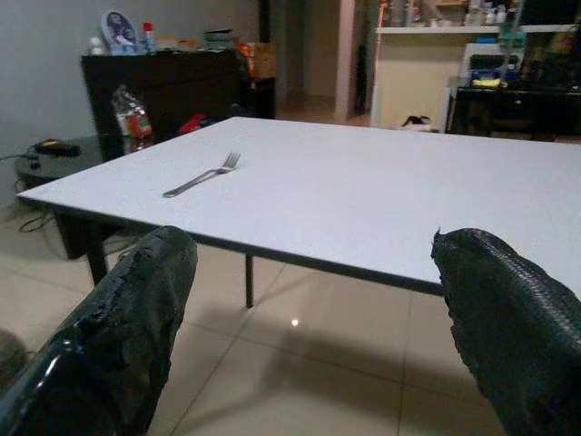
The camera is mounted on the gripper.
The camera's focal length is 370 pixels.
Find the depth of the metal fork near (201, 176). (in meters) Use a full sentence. The z-distance from the camera to the metal fork near (201, 176) is 0.627 m.
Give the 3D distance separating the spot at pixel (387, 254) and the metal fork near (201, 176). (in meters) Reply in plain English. Straight-line distance, the spot at pixel (387, 254) to the metal fork near (201, 176): 0.350 m.
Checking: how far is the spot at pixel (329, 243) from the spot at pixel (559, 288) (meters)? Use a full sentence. From the spot at pixel (329, 243) to the spot at pixel (559, 288) it is 0.378 m.
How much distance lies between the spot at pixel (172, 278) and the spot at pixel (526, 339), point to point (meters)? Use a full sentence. The real-world distance between the spot at pixel (172, 278) and the spot at pixel (526, 339) is approximately 0.073 m.
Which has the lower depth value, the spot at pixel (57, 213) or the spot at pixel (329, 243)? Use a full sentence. Of the spot at pixel (57, 213) and the spot at pixel (329, 243), nearest the camera position is the spot at pixel (329, 243).
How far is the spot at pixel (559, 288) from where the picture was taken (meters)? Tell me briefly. The spot at pixel (559, 288) sits 0.068 m from the camera.
